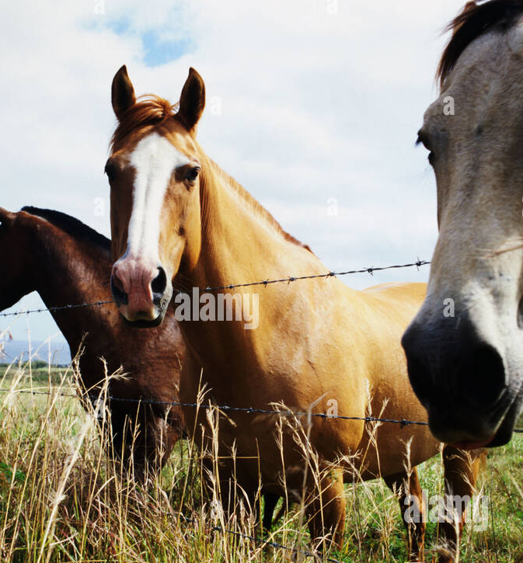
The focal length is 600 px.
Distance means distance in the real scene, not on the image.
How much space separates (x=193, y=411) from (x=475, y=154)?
2064 millimetres

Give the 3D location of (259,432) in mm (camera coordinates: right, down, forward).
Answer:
(-11, 740, 2890)

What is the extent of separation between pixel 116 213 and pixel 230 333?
0.86 metres

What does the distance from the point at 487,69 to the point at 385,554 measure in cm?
223

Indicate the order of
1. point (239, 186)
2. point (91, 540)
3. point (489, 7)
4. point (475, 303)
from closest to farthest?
point (475, 303)
point (489, 7)
point (91, 540)
point (239, 186)

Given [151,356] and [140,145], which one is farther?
[151,356]

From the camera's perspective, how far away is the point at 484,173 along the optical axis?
155 cm

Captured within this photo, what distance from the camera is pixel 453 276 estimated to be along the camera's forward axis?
143cm

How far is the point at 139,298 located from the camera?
260 cm

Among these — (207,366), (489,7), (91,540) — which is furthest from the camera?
(207,366)

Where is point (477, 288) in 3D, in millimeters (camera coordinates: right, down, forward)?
(478, 21, 1393)

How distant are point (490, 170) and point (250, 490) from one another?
208 cm

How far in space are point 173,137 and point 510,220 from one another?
2.10 meters

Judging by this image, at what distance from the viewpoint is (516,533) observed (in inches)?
148

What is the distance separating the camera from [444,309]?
1382 millimetres

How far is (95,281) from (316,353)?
206 centimetres

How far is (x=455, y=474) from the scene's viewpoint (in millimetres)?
4338

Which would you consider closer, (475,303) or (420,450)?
(475,303)

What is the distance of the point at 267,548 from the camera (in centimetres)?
301

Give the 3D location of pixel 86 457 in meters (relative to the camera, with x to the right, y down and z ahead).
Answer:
(-1.04, 1.05, 3.43)

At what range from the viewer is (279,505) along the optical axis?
4.84 m

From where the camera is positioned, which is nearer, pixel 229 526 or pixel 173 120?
pixel 229 526

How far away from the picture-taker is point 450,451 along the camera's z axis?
4.05 m
